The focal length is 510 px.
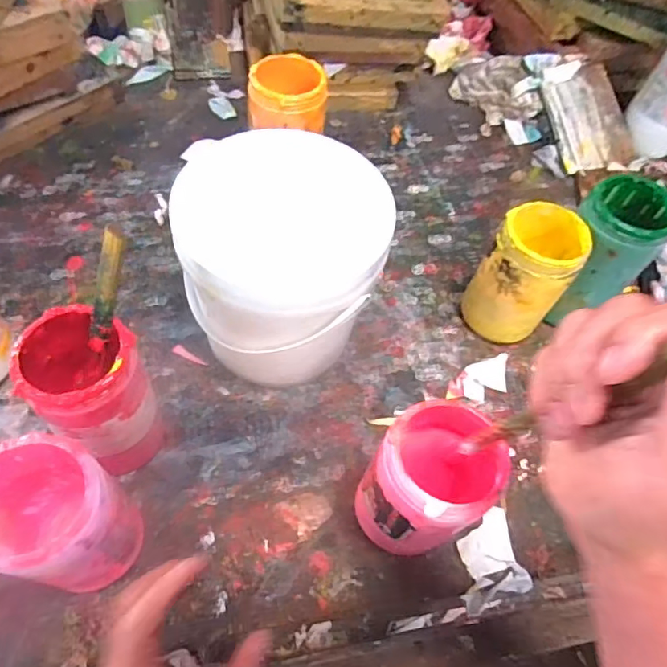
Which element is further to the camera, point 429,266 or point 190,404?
point 429,266

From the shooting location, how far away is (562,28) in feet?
2.957

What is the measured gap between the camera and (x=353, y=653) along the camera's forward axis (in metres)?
0.442

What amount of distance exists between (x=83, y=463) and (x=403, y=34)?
29.16 inches

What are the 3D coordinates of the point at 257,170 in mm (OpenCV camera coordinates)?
(-74, -154, 499)

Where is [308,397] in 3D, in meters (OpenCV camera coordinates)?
(-0.030, 0.074, 0.582)

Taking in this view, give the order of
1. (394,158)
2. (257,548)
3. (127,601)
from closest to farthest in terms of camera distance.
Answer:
(127,601) < (257,548) < (394,158)

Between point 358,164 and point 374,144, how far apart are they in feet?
1.217

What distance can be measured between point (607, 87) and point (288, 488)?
32.91 inches

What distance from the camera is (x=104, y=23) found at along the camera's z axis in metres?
0.888

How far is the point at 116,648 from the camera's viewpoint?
0.290 meters

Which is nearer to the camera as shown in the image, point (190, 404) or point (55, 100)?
point (190, 404)

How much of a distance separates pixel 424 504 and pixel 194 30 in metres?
0.902

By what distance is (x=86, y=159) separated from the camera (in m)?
0.762

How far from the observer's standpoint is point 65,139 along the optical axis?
2.561 feet

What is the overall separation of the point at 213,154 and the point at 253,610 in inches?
17.07

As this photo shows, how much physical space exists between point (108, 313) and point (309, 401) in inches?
10.01

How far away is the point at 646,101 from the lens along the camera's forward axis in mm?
856

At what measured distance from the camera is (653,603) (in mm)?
242

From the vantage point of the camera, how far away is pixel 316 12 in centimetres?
72.2

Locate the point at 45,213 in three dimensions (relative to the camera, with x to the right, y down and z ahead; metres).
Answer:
(-0.399, -0.165, 0.698)

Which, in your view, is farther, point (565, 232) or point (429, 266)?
point (429, 266)

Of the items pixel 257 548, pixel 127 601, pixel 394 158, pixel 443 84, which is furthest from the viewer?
pixel 443 84
